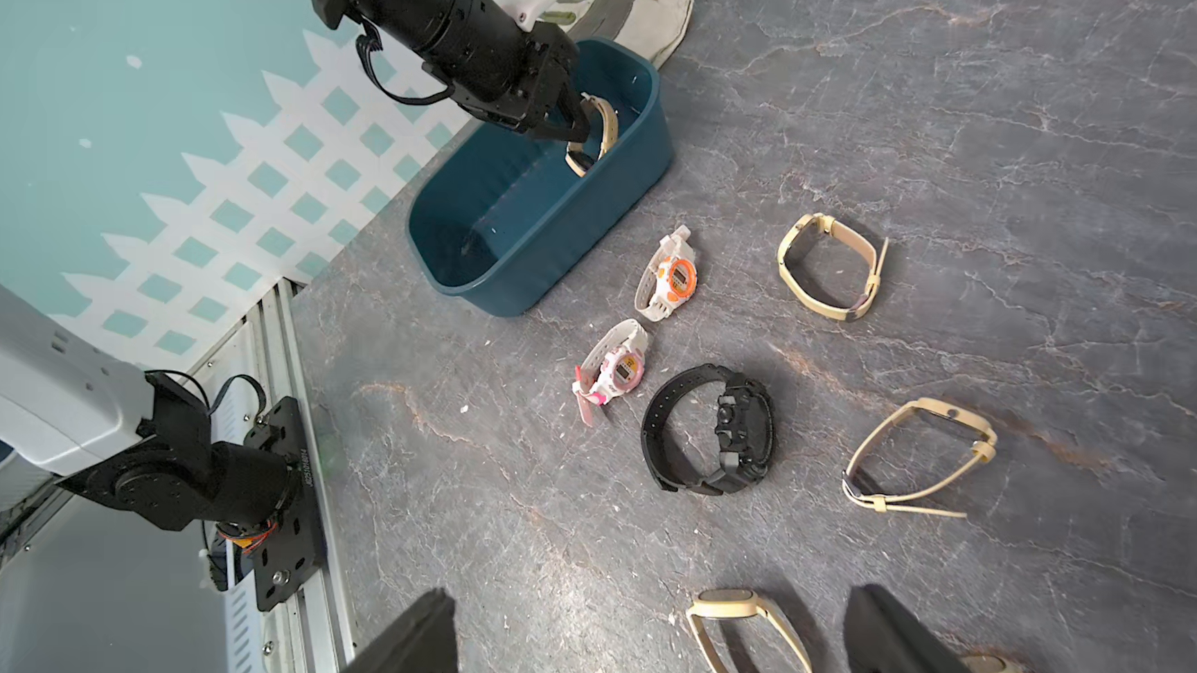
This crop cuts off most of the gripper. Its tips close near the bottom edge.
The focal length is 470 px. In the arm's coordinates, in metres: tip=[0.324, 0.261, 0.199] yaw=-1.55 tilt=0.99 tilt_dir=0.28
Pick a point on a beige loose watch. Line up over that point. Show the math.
Beige loose watch: at (749, 664)
Spot straight below the gripper: (774, 624)
Gap right in the picture ≈ -0.018 m
Gap up in the picture ≈ -0.018 m
Picture right, in the arm's axes = (cos(yaw), sin(yaw)) = (cos(-1.55), sin(-1.55)) = (0.021, -1.000)
Picture up, in the arm's axes = (-sin(yaw), cos(yaw)) = (1.000, 0.021)
Move = gap right × picture right + gap up × picture up = -0.018 × (0.021, -1.000) + (-0.018) × (1.000, 0.021) = (-0.018, 0.018) m
Goal = tip + move = (0.324, 0.261) + (-0.018, 0.018) = (0.306, 0.279) m
Length of the move = √((-0.018)² + 0.018²) = 0.025 m
Lined up before moving (within 0.02 m)? 0.025 ≥ 0.02, so no
